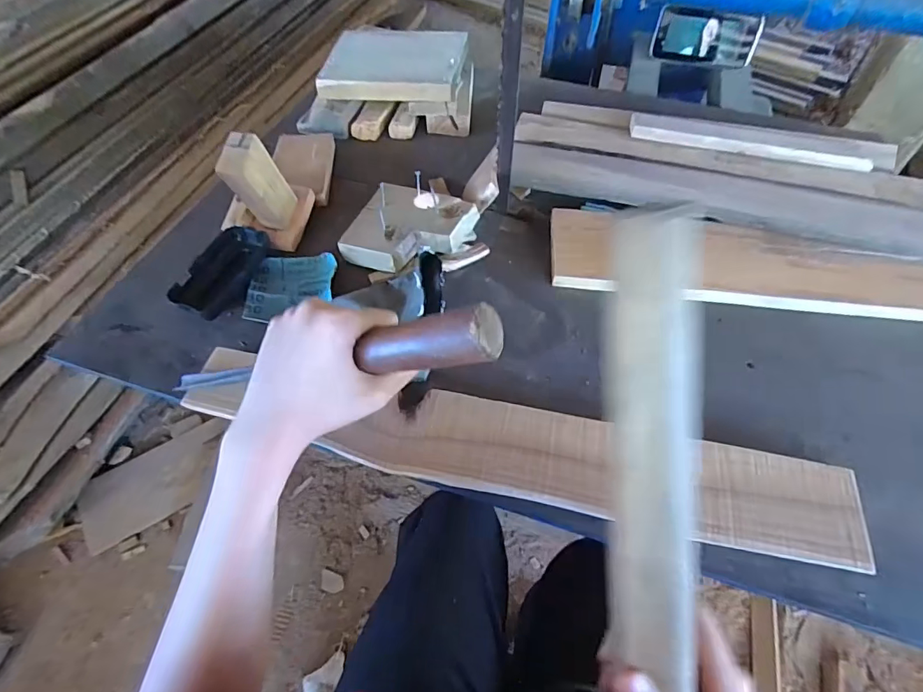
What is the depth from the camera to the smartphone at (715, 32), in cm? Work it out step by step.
Opposite edges: (653, 30), (758, 43)
Actual size across the view ~ 16.7 cm
Size in the image = sqrt((758 - 653)**2 + (43 - 30)**2) = 106 px
Focal length ~ 460 px
Depth = focal length * actual size / size in the image = 460 * 16.7 / 106 = 72.5 cm
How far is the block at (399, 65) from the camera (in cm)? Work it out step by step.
Opposite edges: (322, 66), (462, 70)
Actual size across the view ~ 18.3 cm
Size in the image = sqrt((462 - 322)**2 + (70 - 66)**2) = 140 px
Depth = focal length * actual size / size in the image = 460 * 18.3 / 140 = 60.1 cm
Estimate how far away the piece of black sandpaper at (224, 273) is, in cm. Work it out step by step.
Opposite edges: (260, 231), (193, 310)
Actual size across the view ~ 10.3 cm
Size in the image = sqrt((260 - 193)**2 + (310 - 231)**2) = 104 px
Depth = focal length * actual size / size in the image = 460 * 10.3 / 104 = 45.6 cm
